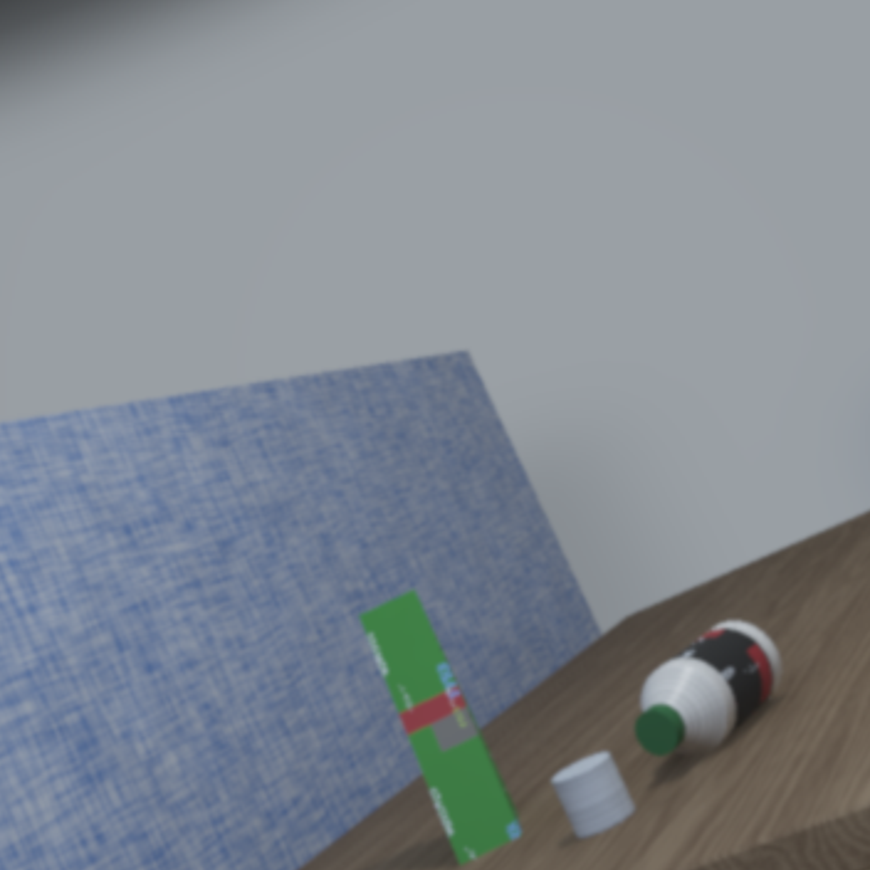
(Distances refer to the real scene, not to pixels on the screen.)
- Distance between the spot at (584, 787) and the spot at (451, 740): 165 mm
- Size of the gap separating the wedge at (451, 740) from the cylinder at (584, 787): 82 mm
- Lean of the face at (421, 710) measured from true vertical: 27 degrees
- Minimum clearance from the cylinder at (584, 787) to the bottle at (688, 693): 33 mm
